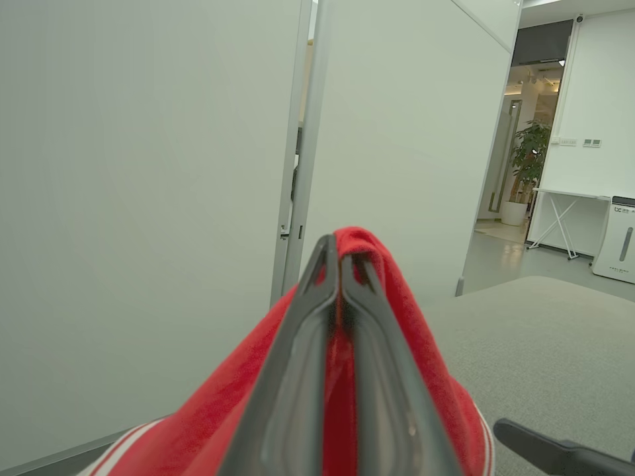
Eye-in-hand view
The estimated depth of the surface at 450,90 from the camera is 1036mm.
The distance between the lens and the surface at 42,335 is 531mm.
Along the camera's viewing axis, the grey seat near 567,343 is 608mm out.
Checking the surface at 587,408 against the surface at 243,178, the one with less depth is the surface at 587,408.
The Euclidean distance from the grey seat near 567,343 to the surface at 587,408 measures 208mm.
Given the surface at 522,85 and the surface at 83,418, the farther one from the lens is the surface at 522,85.
The range from the camera to the surface at 190,71 is 566mm.
The surface at 83,418 and the surface at 190,71 sit about 664mm from each other.
